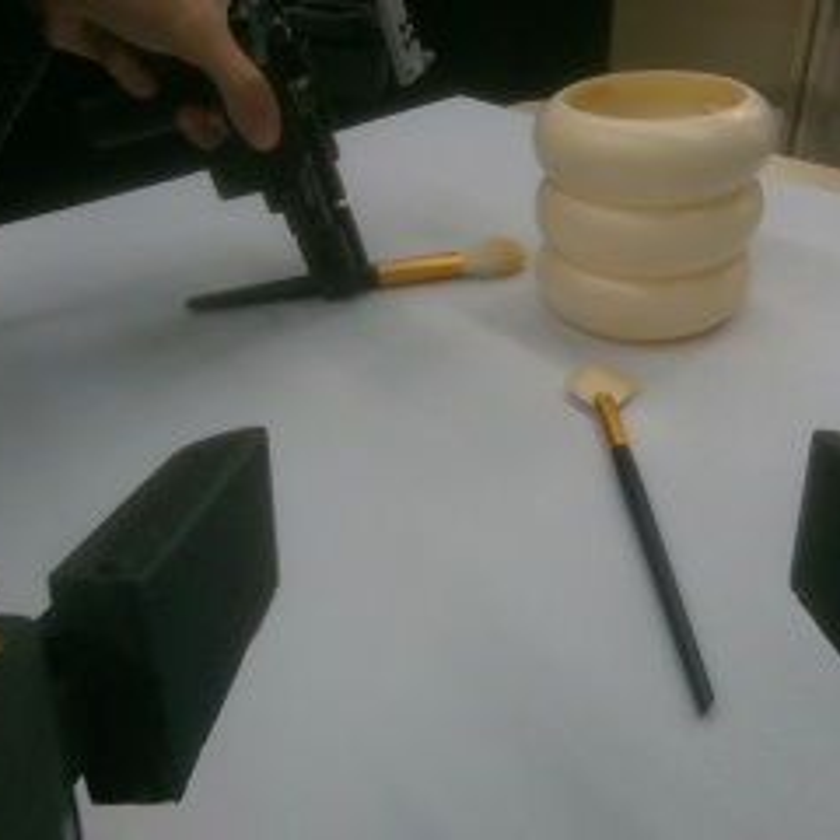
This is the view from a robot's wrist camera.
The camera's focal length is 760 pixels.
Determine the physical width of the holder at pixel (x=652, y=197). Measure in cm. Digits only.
9.6
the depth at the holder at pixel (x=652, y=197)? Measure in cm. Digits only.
30.5
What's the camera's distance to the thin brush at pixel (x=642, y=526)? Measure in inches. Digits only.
9.9
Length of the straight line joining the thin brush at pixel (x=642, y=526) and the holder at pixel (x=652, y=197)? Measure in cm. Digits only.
13.7
